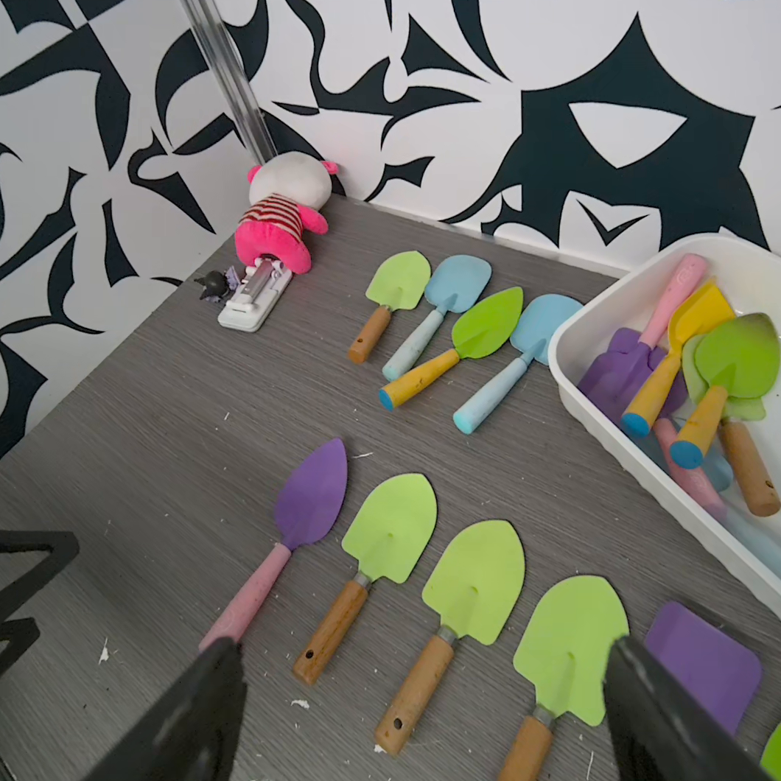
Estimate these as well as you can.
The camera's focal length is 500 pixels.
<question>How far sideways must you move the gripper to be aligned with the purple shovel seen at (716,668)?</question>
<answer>0.197 meters right</answer>
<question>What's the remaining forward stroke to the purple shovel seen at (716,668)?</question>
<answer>0.163 meters</answer>
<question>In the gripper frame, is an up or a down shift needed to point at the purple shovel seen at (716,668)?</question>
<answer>down</answer>
